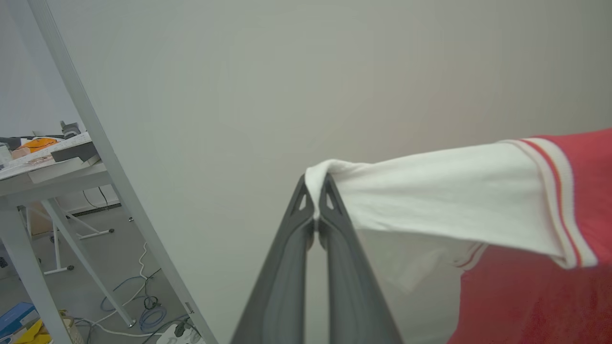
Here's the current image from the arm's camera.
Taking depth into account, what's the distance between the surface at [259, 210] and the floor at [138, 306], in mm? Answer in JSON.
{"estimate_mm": 1190}
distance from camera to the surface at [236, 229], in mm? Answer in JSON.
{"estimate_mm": 384}
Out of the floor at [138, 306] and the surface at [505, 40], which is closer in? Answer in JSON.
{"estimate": "surface at [505, 40]"}
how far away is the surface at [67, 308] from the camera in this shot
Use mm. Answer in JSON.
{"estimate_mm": 1144}
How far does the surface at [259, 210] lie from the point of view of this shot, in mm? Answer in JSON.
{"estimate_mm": 370}
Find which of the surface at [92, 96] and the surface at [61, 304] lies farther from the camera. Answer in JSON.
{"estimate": "surface at [61, 304]"}
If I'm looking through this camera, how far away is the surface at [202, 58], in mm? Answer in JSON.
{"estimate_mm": 276}
